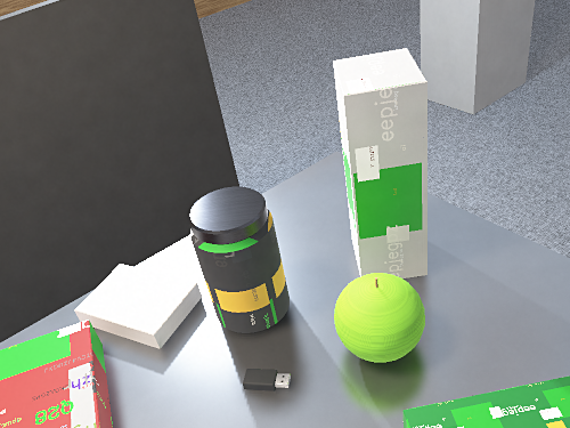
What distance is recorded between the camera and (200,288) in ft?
2.05

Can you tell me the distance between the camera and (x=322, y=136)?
2218mm

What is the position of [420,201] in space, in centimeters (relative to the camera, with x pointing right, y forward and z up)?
(12.5, 53.1, 1.1)

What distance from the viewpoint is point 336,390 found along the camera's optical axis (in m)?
0.49

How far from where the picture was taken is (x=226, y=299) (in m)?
0.53

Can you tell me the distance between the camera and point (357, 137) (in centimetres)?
49.0

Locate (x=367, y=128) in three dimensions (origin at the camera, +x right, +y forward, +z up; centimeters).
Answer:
(6.9, 48.6, 7.1)

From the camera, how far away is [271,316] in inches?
21.58

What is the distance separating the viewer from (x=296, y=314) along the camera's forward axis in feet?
1.87

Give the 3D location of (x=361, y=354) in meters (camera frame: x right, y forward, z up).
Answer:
(0.065, 0.480, -0.119)

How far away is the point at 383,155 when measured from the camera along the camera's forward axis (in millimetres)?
501

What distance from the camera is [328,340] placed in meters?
0.54
